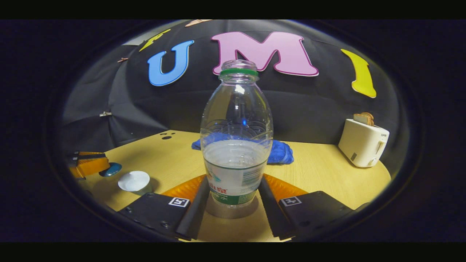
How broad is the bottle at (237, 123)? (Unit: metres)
0.061 metres

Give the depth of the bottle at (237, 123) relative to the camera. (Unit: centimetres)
8.5 centimetres

